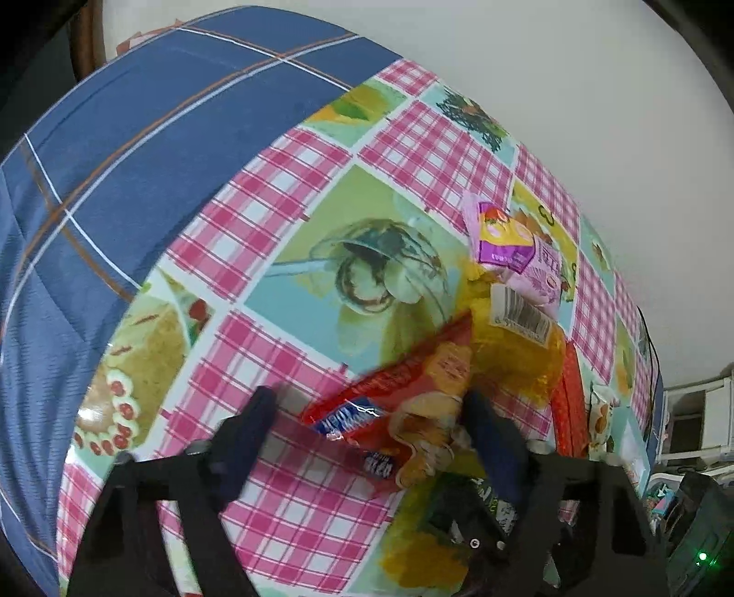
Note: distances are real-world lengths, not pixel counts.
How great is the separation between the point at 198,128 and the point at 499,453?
233 millimetres

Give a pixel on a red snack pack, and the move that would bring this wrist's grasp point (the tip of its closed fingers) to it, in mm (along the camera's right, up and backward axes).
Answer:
(403,404), offset (14, 3, 35)

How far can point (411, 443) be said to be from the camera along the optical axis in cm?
9.8

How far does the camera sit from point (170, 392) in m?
0.103

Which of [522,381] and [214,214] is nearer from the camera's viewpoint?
[214,214]

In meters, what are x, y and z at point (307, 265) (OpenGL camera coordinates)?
(-0.030, 0.026, -0.140)

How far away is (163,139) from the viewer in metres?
0.121

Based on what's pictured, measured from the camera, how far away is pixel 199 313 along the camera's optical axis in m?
0.116

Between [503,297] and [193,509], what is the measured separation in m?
0.149

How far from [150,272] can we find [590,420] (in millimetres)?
375

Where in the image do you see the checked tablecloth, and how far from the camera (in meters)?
(284, 230), 0.140 meters

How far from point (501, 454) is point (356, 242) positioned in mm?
126

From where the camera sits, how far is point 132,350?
0.325 feet

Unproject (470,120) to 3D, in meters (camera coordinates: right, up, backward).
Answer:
(0.108, 0.202, -0.226)

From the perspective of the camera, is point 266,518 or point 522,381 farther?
point 522,381

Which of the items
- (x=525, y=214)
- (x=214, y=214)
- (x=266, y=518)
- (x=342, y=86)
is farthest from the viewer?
(x=525, y=214)

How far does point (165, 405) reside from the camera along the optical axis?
0.330ft

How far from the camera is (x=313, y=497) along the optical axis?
0.116 metres

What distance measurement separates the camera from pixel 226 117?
141 millimetres
